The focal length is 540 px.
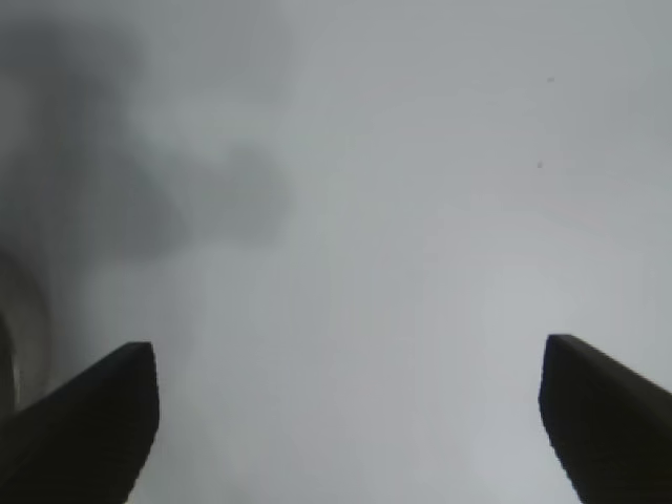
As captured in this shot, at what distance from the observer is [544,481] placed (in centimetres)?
39.7

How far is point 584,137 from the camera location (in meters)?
0.44

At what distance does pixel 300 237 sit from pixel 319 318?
0.225 ft

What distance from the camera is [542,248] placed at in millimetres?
431

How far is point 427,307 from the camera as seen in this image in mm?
429

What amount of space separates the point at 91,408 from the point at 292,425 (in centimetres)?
34.3

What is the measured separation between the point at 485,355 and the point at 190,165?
0.947 feet

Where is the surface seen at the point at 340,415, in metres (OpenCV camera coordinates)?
(0.001, 0.135, 0.417)

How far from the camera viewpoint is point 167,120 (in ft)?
1.53

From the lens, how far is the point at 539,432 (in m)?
0.41

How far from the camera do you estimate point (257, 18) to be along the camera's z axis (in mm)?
484

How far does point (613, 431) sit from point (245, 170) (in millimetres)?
399

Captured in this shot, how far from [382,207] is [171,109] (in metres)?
0.20

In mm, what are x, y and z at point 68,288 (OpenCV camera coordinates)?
(-216, 38, 433)

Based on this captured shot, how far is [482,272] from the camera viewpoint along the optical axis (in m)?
0.43

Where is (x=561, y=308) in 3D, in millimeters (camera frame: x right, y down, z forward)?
(172, 53, 421)

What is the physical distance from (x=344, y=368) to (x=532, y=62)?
29.9 centimetres

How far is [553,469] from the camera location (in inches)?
15.67
